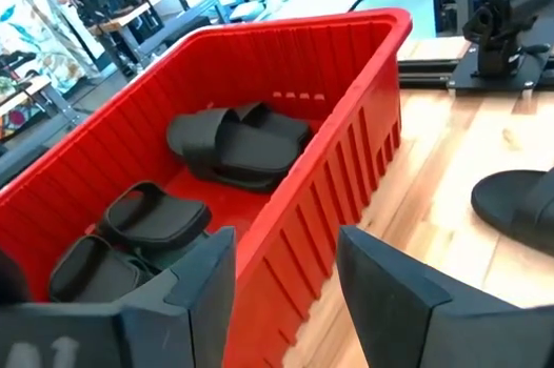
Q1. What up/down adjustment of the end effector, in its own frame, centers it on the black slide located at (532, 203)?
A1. Down 8.8 cm.

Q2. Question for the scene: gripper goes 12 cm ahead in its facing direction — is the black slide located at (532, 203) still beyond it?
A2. Yes.

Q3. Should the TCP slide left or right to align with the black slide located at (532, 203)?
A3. right

